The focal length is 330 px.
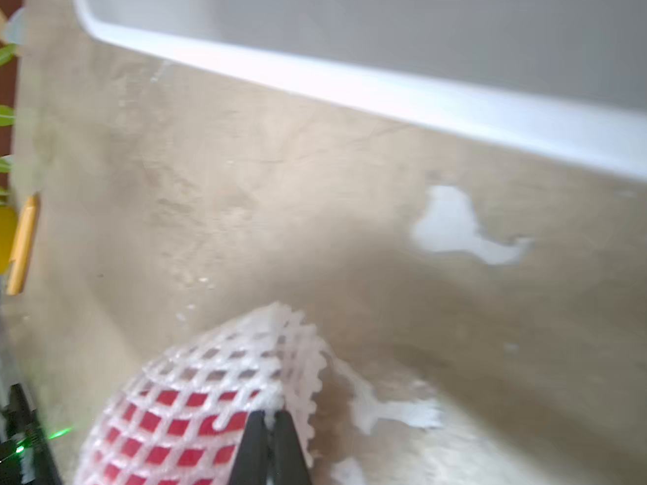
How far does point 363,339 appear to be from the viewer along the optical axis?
131 millimetres

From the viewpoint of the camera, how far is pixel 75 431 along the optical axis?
0.284m

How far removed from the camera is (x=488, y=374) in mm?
110

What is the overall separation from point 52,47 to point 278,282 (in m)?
0.375

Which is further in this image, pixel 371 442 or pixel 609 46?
pixel 371 442

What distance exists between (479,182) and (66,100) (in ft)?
1.201

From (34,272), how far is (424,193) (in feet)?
1.490

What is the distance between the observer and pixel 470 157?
112 mm

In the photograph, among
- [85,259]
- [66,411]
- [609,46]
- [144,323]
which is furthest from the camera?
[66,411]

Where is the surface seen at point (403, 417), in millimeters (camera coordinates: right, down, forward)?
(27, 58, 123)

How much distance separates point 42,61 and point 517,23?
17.79 inches

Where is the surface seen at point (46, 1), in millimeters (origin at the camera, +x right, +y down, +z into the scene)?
(-303, -247, 315)

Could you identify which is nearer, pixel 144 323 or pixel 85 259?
pixel 144 323

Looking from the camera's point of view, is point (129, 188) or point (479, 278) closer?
point (479, 278)

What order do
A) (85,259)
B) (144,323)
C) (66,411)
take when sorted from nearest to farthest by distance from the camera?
(144,323) → (85,259) → (66,411)

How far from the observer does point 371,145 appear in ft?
0.420

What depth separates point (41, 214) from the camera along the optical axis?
33.4cm

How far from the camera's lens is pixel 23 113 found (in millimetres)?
369

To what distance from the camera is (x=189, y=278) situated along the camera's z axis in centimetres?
18.6

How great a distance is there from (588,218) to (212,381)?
0.112 metres

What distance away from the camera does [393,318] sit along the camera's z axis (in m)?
0.125

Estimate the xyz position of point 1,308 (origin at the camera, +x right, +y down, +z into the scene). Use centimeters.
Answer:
(-51.0, 9.8, 44.3)

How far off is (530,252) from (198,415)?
107mm
